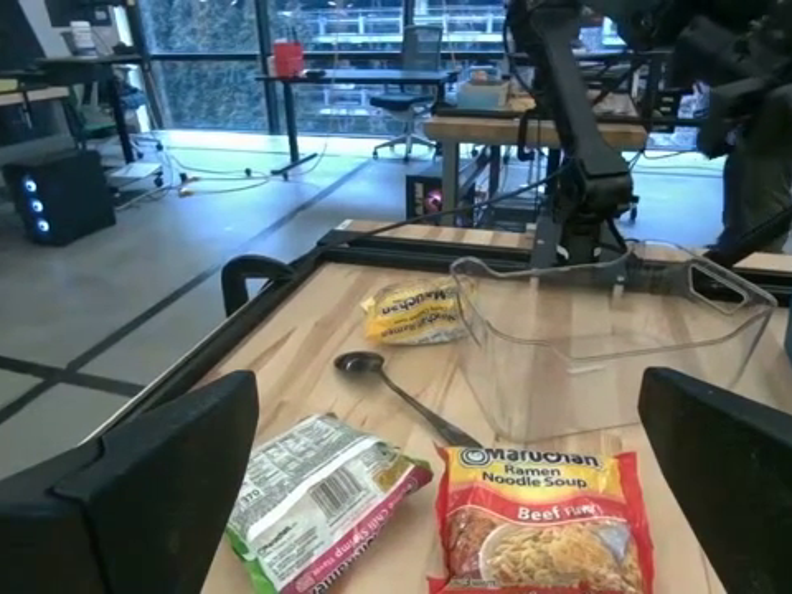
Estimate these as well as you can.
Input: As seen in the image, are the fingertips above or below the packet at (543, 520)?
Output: Above
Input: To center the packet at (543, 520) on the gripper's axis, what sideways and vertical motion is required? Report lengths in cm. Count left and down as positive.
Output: [-7.2, +18.3]
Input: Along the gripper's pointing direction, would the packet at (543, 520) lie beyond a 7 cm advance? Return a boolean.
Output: True
